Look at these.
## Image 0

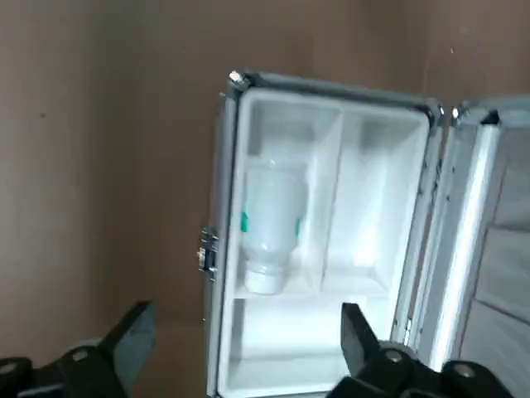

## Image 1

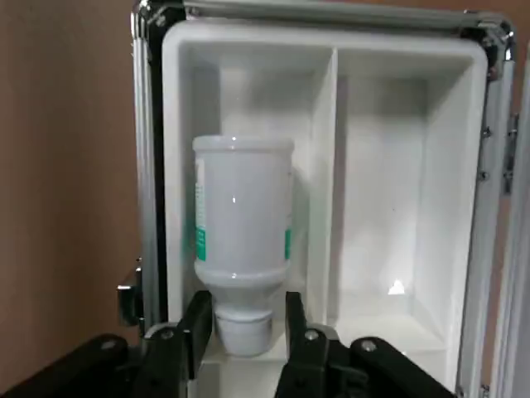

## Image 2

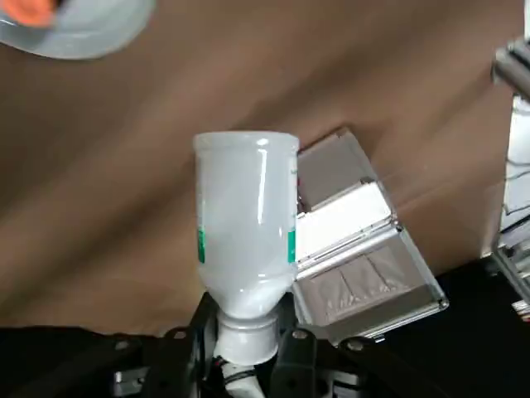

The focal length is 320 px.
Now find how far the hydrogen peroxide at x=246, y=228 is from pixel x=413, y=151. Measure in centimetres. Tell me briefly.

Just about 59.5 cm.

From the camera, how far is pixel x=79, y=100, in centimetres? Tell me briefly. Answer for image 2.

Maybe 37.0 cm.

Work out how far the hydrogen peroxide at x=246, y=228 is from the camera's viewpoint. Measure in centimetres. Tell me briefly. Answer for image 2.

The depth is 12.4 cm.

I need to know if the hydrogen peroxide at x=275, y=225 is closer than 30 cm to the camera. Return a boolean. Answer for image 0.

true

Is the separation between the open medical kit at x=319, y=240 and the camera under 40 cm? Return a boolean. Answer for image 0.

true

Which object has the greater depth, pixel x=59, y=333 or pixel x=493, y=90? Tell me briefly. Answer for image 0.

That would be pixel x=493, y=90.

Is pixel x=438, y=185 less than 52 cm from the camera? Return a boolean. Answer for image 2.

false

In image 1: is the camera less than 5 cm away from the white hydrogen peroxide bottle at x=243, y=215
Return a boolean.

false

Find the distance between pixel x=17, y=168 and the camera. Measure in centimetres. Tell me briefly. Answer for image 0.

Close to 28.8 cm.

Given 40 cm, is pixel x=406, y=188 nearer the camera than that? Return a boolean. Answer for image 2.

false

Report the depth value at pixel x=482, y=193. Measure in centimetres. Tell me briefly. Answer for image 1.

About 15.1 cm.

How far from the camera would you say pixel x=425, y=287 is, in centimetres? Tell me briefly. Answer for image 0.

25.8 cm from the camera.

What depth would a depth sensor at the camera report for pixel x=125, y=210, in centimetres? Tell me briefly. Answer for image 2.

I'd say 54.7 cm.

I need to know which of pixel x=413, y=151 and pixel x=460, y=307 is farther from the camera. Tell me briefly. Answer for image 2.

Farther: pixel x=460, y=307

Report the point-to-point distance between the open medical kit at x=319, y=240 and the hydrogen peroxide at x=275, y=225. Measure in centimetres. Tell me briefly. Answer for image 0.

approx 5.4 cm

